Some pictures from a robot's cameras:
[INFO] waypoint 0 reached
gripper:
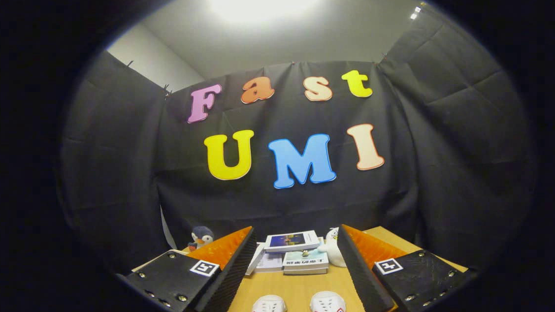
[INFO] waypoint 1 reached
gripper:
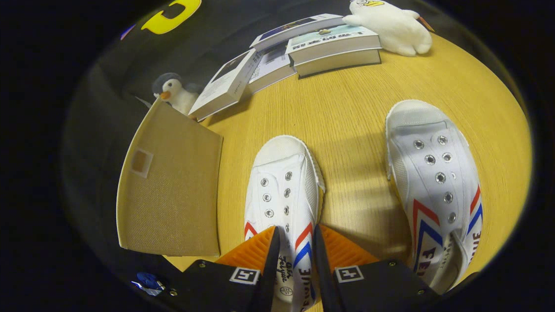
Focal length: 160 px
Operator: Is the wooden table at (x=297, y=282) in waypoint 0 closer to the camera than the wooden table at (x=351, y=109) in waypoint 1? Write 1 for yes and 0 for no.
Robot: 0
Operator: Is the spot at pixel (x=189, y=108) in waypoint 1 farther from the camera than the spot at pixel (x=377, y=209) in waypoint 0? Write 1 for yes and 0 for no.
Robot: 0
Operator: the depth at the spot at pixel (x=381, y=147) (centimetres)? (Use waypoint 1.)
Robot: 15.6 cm
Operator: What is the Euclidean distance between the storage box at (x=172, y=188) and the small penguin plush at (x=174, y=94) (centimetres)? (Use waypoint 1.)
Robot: 35.9 cm
